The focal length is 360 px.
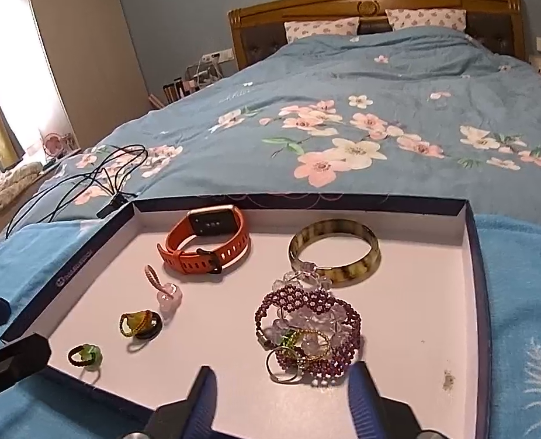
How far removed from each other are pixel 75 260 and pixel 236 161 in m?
0.33

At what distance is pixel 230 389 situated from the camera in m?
0.17

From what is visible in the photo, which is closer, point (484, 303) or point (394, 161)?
point (484, 303)

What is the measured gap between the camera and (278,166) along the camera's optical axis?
52.6cm

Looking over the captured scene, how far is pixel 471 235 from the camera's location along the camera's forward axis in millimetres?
202

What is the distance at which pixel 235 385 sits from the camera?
172 mm

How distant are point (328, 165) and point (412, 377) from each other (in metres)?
0.39

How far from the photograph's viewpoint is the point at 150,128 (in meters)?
1.19

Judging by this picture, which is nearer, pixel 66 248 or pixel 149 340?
pixel 149 340

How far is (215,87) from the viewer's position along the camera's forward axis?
4.967ft

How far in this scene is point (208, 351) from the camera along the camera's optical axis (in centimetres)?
19.6

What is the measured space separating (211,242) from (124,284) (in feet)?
0.26

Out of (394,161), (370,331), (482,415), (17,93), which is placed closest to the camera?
(482,415)

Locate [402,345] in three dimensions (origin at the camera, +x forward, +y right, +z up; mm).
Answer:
(171, 70, -65)

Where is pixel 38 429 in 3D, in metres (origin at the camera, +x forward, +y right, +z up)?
(0.163, -0.150, -0.124)

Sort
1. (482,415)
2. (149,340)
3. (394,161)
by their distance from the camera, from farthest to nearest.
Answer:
(394,161)
(149,340)
(482,415)

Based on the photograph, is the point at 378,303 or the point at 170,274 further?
the point at 170,274

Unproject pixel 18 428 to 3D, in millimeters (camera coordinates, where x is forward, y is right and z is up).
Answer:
(164, -171, -128)

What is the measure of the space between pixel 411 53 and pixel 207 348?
1.69 m

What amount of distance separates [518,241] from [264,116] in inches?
23.63

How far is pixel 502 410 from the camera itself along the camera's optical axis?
123 millimetres

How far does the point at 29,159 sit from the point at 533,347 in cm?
277.9

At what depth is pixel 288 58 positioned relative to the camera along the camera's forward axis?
5.555 feet
